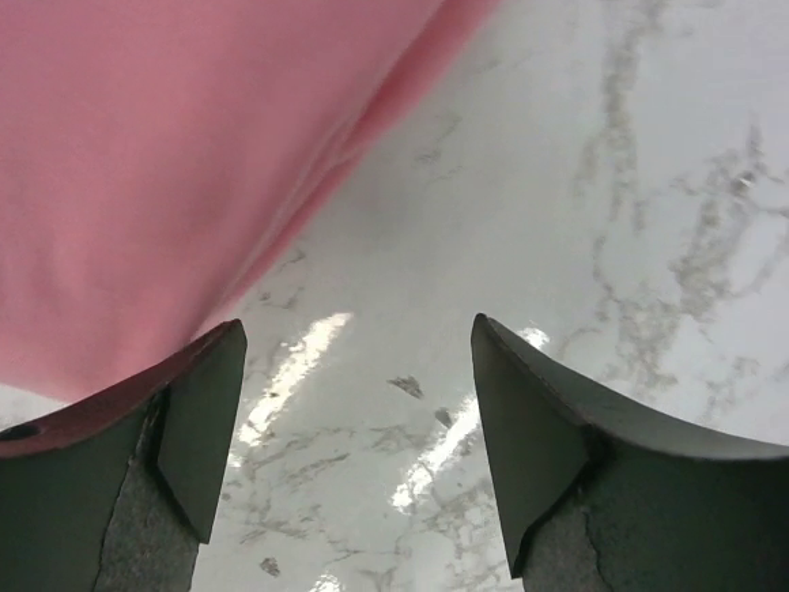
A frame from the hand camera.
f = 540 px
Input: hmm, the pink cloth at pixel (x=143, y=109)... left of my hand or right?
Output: left
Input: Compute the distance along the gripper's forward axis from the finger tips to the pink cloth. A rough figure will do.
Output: 5 cm
